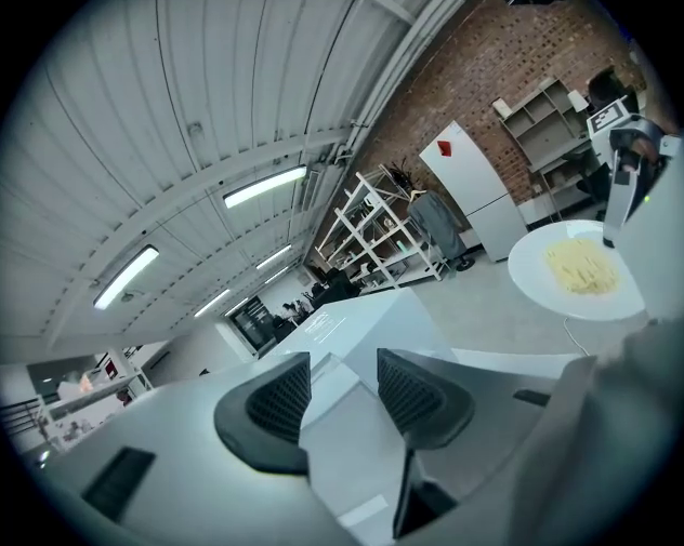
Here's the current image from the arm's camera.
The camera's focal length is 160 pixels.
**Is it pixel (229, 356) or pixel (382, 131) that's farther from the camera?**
pixel (229, 356)

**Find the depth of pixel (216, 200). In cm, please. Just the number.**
184

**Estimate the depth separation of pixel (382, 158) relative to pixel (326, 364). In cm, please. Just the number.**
218

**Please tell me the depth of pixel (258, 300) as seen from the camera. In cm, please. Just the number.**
436

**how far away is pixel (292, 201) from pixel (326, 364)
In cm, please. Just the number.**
385

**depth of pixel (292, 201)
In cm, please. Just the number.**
342

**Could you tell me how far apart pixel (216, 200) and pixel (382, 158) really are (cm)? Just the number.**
259

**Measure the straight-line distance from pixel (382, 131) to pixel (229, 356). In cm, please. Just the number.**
608

